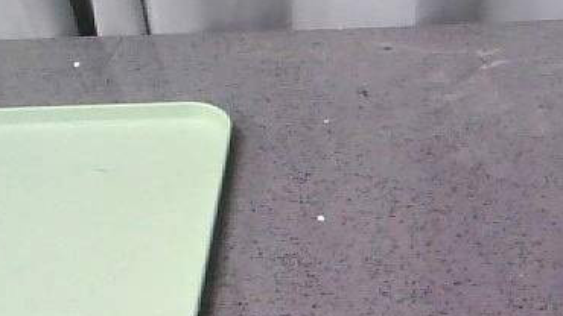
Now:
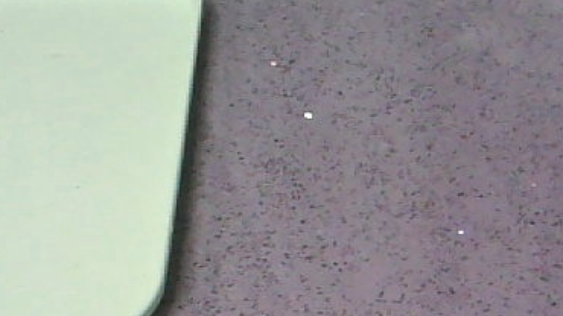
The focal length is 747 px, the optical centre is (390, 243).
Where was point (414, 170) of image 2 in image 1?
[414, 264]
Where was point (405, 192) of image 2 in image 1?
[406, 281]
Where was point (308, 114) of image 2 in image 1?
[320, 217]
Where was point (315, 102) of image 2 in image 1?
[327, 207]
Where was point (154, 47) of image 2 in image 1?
[187, 164]
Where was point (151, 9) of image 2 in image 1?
[185, 133]
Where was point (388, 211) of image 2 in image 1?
[391, 297]
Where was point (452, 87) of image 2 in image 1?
[448, 195]
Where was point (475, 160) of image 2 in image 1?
[469, 255]
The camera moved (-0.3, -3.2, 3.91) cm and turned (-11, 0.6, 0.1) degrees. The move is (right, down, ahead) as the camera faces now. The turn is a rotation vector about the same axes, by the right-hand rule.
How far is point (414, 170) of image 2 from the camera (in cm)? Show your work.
In image 1: (414, 264)
Lens distortion: small
Corrected for the turn = (414, 264) rotated by (11, -0.6, -0.1) degrees = (406, 119)
Disparity in y = 119 - 170 = -51 px
Pixels from centre = 119 - 243 = -124 px
Depth = (focal length * move down - pixels from centre * move ahead) / disparity = (747 * (-3.2) - (-124) * 3.91) / (-51) = (-2390.4 - (-484.84)) / (-51) = -1905.56 / (-51) = 37.4 cm
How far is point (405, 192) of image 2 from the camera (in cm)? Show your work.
In image 1: (406, 281)
Lens distortion: small
Corrected for the turn = (406, 281) rotated by (11, -0.6, -0.1) degrees = (398, 137)
Disparity in y = 137 - 192 = -55 px
Pixels from centre = 137 - 243 = -106 px
Depth = (focal length * move down - pixels from centre * move ahead) / disparity = (747 * (-3.2) - (-106) * 3.91) / (-55) = (-2390.4 - (-414.46)) / (-55) = -1975.94 / (-55) = 35.9 cm
